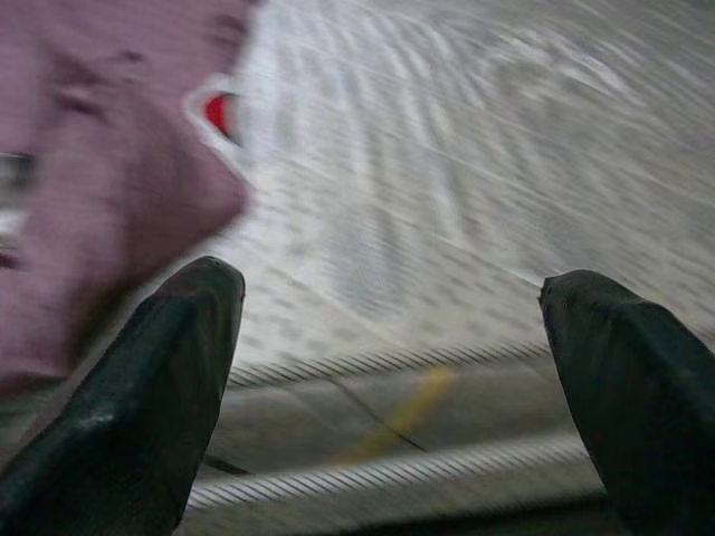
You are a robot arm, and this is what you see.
Tell me the distance between the camera and the point at (325, 104).
475 mm
How much extra depth does the point at (286, 128) have over the point at (664, 376)?
370 mm
Between the point at (504, 313) and the point at (323, 57), what's the distance?
406 mm
